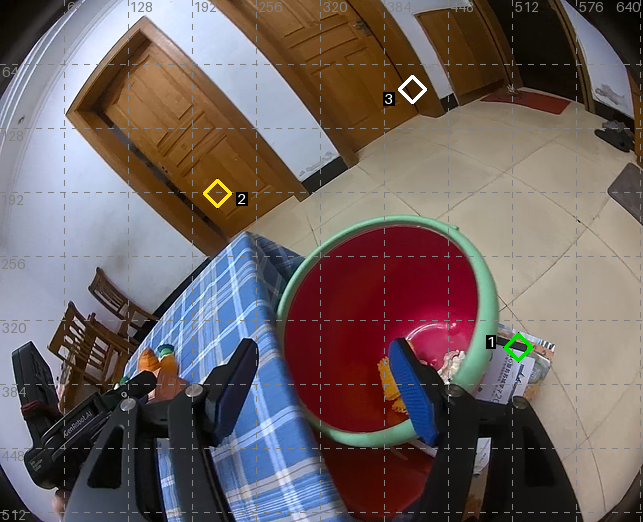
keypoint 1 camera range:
29.7cm
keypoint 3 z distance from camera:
149.7cm
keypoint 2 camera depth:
190.4cm
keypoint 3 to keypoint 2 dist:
189.7cm
